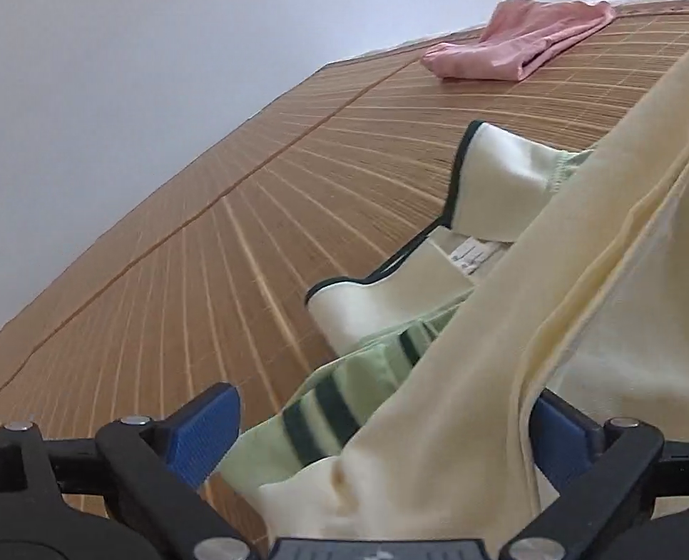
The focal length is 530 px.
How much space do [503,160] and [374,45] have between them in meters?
1.680

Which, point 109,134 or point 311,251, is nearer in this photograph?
point 311,251

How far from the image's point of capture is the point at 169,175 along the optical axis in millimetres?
1727

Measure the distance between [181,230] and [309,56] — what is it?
1.130 metres

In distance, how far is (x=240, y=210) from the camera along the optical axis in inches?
28.27

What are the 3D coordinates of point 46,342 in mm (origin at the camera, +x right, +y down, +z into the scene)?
(-535, 114, 847)

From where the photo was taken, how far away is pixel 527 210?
282 millimetres

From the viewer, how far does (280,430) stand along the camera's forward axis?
23.8 centimetres

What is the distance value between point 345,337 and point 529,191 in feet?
0.430

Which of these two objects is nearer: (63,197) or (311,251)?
(311,251)

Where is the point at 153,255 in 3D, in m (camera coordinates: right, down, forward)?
(-0.313, -0.039, 0.837)

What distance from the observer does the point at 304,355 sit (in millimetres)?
326

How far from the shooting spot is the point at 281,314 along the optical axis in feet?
1.269

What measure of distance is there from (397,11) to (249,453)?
1887 millimetres

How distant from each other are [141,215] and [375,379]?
127.5cm

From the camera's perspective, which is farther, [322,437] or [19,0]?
[19,0]

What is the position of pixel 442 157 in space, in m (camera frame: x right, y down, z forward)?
(0.081, -0.103, 0.434)

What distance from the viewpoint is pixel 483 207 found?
0.302 metres

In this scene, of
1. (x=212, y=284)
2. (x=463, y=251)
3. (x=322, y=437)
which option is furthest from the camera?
(x=212, y=284)

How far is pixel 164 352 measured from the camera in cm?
45.6

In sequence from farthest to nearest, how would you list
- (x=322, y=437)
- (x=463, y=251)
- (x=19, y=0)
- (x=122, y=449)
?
1. (x=19, y=0)
2. (x=463, y=251)
3. (x=322, y=437)
4. (x=122, y=449)

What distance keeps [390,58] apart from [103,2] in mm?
1083

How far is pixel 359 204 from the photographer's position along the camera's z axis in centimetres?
45.7
